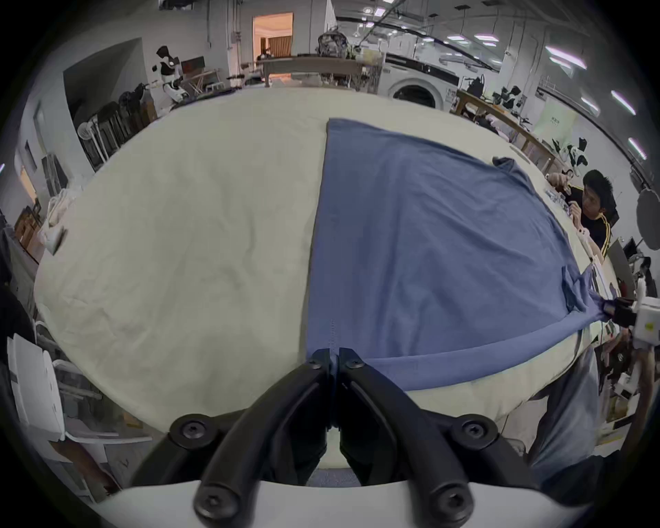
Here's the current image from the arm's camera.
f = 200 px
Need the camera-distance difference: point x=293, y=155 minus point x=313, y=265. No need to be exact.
89 mm
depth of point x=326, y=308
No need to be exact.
157 mm
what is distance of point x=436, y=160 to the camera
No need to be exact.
307 mm
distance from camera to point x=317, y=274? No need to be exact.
171 mm
